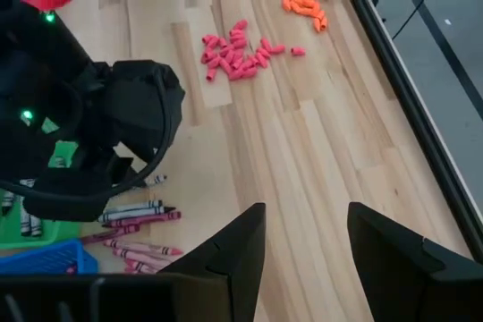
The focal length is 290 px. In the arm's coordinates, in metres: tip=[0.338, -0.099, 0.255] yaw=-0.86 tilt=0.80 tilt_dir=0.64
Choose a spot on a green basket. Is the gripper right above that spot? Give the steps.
Green basket: pixel (58, 231)
Where the gripper would land: (275, 271)
Offset right in the picture: about -0.224 m
Offset up in the picture: about 0.032 m
Picture right, in the arm's axes = (cos(yaw), sin(yaw)) = (cos(-0.86), sin(-0.86)) = (0.652, -0.758)
Picture up, in the arm's axes = (-sin(yaw), cos(yaw)) = (0.758, 0.652)
Move = offset right * picture right + offset up * picture up = -0.224 * (0.652, -0.758) + 0.032 * (0.758, 0.652) = (-0.122, 0.191) m
Goal = tip + move = (0.338, -0.099) + (-0.122, 0.191) = (0.216, 0.092) m
Distance to move = sqrt((-0.122)^2 + 0.191^2) = 0.227 m
Lined up (within 0.02 m)? 0.227 >= 0.02, so no
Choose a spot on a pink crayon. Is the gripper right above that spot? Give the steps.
Pink crayon: pixel (173, 216)
Where the gripper would land: (275, 271)
Offset right in the picture: about -0.126 m
Offset up in the picture: about 0.062 m
Picture right, in the arm's axes = (cos(yaw), sin(yaw)) = (cos(-0.86), sin(-0.86)) = (0.652, -0.758)
Picture up, in the arm's axes = (-sin(yaw), cos(yaw)) = (0.758, 0.652)
Move = offset right * picture right + offset up * picture up = -0.126 * (0.652, -0.758) + 0.062 * (0.758, 0.652) = (-0.035, 0.136) m
Goal = tip + move = (0.338, -0.099) + (-0.035, 0.136) = (0.303, 0.037) m
Distance to move = sqrt((-0.035)^2 + 0.136^2) = 0.140 m
Lined up (within 0.02 m)? 0.140 >= 0.02, so no
